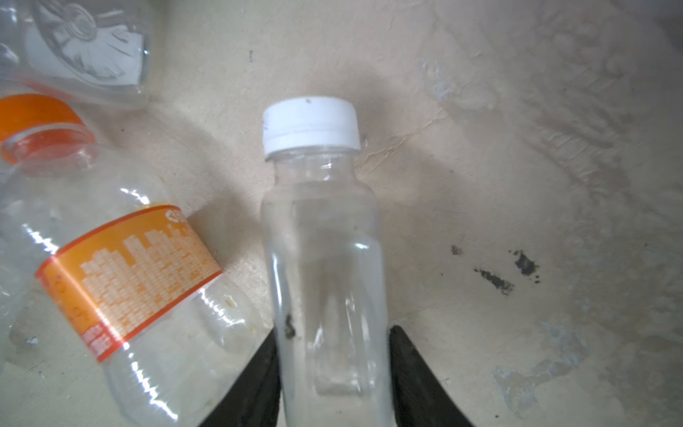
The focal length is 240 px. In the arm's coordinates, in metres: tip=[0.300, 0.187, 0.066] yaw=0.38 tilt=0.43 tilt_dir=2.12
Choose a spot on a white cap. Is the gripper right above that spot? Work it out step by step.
White cap: pixel (309, 120)
Spot straight below the gripper: (341, 296)
Offset right in the picture: about -0.008 m
Offset up in the picture: about 0.080 m
Picture right, in the arm's axes = (cos(yaw), sin(yaw)) = (cos(0.38), sin(0.38)) = (0.929, 0.371)
Picture up, in the arm's axes = (-sin(yaw), cos(yaw)) = (-0.371, 0.929)
Move = offset right * picture right + offset up * picture up = -0.008 * (0.929, 0.371) + 0.080 * (-0.371, 0.929) = (-0.037, 0.071) m
Goal = tip + move = (0.300, 0.187) + (-0.037, 0.071) = (0.263, 0.258) m
Length of the move = sqrt((-0.037)^2 + 0.071^2) = 0.080 m
Lined up (within 0.02 m)? 0.080 >= 0.02, so no
